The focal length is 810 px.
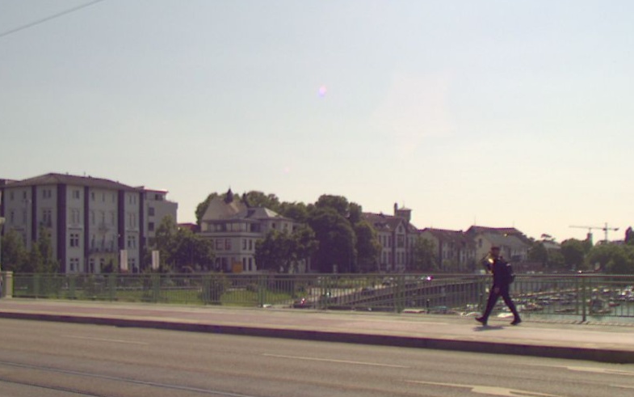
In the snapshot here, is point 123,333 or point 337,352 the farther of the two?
point 123,333

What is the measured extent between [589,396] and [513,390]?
892 millimetres

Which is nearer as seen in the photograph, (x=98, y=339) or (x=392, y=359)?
(x=392, y=359)

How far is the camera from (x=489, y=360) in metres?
14.3

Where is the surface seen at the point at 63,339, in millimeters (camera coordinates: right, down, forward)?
(-5743, 3103, 17639)

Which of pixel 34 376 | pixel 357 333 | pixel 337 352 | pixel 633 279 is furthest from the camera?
pixel 633 279

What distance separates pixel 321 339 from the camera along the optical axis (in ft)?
56.8

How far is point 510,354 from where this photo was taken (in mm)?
14852

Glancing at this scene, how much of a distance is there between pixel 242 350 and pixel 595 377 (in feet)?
21.5

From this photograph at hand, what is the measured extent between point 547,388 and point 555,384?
15 centimetres

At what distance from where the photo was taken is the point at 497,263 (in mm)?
18858

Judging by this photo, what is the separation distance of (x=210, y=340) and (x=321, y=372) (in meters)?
6.46

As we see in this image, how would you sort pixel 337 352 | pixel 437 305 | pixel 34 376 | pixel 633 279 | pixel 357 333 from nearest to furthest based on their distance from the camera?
pixel 34 376 < pixel 337 352 < pixel 357 333 < pixel 633 279 < pixel 437 305

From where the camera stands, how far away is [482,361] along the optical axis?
14.1 metres

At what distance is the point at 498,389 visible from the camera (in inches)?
403

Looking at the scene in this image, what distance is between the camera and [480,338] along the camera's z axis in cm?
1617

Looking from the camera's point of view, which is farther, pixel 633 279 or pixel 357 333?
pixel 633 279

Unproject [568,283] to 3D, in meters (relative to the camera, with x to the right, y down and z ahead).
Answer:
(5.88, 1.98, 19.61)

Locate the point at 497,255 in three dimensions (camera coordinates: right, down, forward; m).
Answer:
(4.09, 1.31, 18.94)

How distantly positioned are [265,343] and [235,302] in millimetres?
8665

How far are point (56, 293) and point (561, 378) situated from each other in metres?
24.7

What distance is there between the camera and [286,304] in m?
24.8

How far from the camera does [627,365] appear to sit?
13.7m
